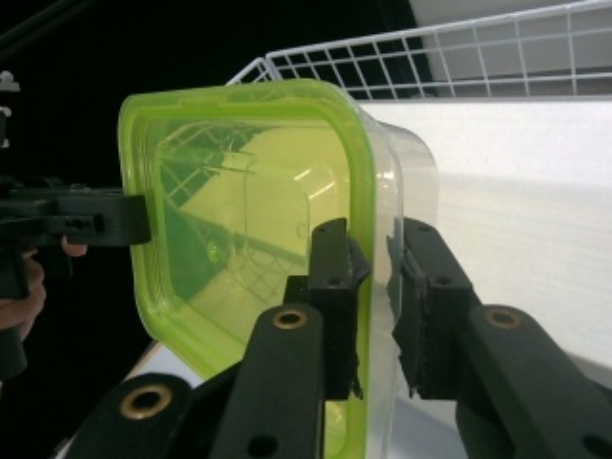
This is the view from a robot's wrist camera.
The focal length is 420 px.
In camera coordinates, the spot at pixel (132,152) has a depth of 20 cm.
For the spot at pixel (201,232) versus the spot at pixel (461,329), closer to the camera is the spot at pixel (461,329).
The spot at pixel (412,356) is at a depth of 8 cm.
